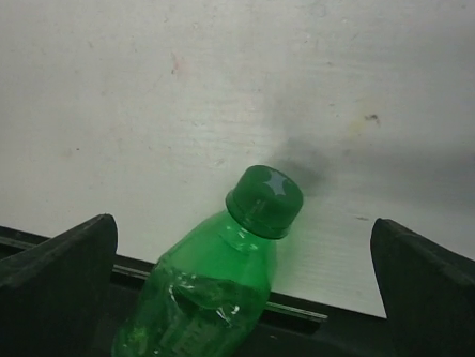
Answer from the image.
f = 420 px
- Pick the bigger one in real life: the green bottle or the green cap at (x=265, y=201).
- the green bottle
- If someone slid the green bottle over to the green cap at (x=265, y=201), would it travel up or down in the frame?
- up
